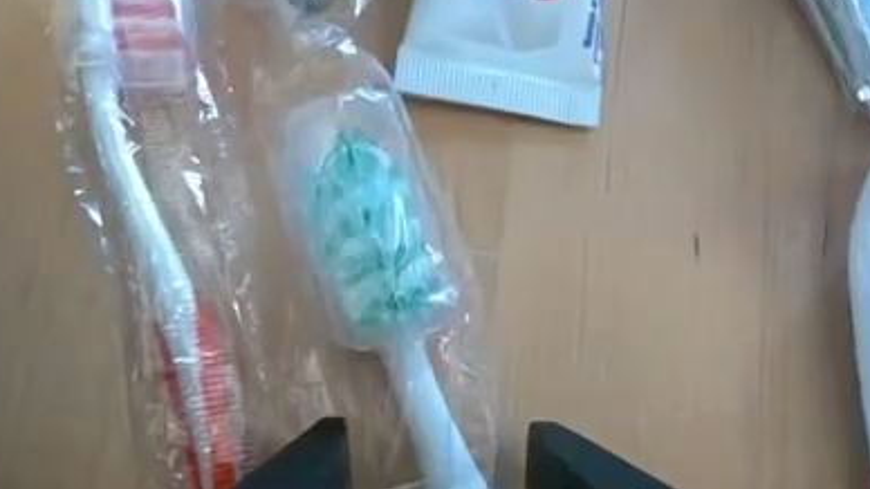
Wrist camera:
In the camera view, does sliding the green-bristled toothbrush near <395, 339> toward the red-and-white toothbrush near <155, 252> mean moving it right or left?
Left.
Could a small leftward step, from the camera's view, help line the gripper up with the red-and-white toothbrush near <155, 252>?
Yes.
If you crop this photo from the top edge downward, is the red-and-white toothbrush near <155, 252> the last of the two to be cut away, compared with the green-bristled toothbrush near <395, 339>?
No.
